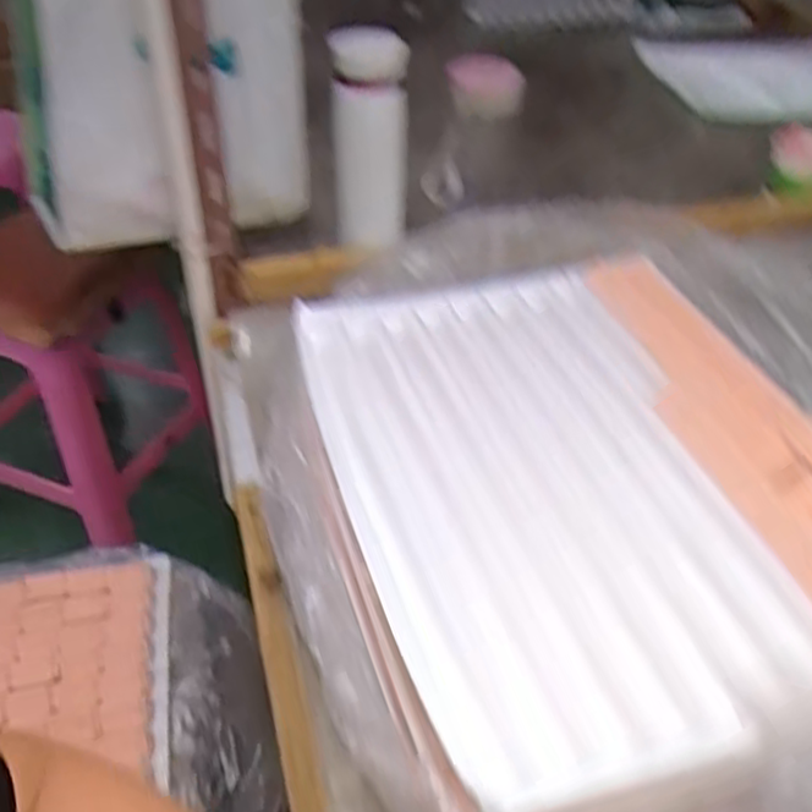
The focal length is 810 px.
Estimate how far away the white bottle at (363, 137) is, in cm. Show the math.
Endpoints: (367, 25), (380, 247)
Actual size ≈ 23.2 cm
Size in pixels = √((380 − 367)² + (247 − 25)²) = 222 px
Depth = focal length × actual size ÷ size in pixels = 810 × 23.2 ÷ 222 = 84.6 cm
